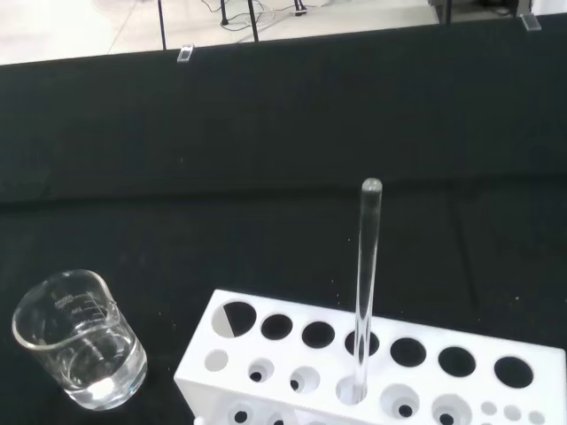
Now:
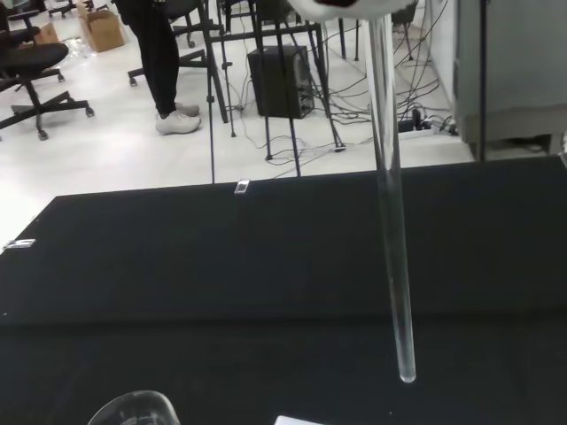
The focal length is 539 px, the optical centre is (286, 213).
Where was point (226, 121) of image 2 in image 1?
out of view
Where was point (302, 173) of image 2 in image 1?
[259, 39]
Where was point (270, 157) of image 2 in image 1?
[226, 21]
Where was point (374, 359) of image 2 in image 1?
[316, 232]
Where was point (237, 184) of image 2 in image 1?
[180, 51]
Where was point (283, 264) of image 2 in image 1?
[228, 138]
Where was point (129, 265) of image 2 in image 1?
[65, 140]
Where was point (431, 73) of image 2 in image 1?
out of view
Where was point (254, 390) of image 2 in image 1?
[197, 264]
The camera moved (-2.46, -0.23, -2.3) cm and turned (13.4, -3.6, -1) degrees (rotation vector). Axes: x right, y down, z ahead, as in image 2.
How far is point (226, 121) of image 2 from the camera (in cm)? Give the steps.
In image 1: out of view, so can't triangulate
Depth ≈ 322.5 cm
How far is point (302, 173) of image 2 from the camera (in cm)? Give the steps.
In image 1: (259, 39)
Lens distortion: small
With the camera's turn undone = (259, 39) rotated by (-13.4, 3.6, 1) degrees = (295, 171)
Shift in x = 295 − 302 = -7 px, too small to triangulate
Depth ≈ 256.3 cm
